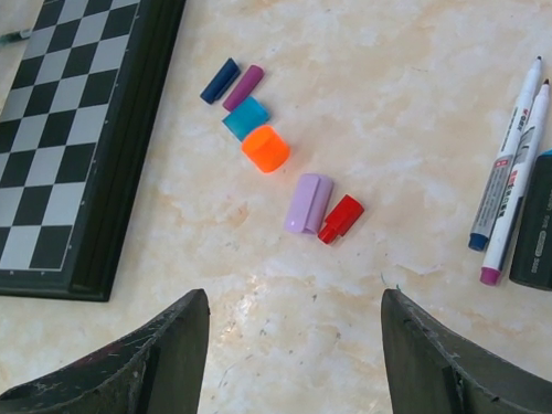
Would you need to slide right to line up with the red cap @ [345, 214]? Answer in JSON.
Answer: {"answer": true}
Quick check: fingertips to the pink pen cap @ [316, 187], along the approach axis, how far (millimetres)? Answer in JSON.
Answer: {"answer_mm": 146}
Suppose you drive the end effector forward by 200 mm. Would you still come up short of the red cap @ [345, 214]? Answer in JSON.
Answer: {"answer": false}
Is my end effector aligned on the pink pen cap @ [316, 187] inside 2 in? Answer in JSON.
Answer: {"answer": false}
